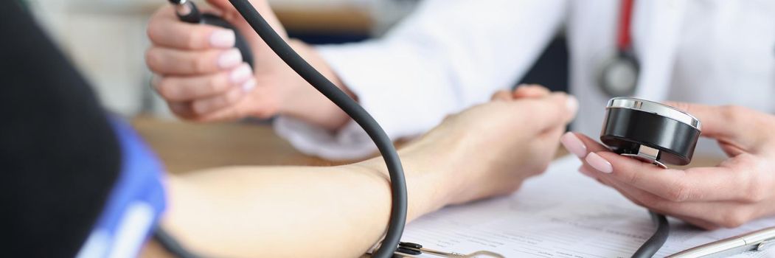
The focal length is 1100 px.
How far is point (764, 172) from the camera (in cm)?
75.9
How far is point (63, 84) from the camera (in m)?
0.46
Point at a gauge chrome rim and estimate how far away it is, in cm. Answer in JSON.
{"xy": [655, 110], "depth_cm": 69.3}
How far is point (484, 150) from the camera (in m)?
0.82
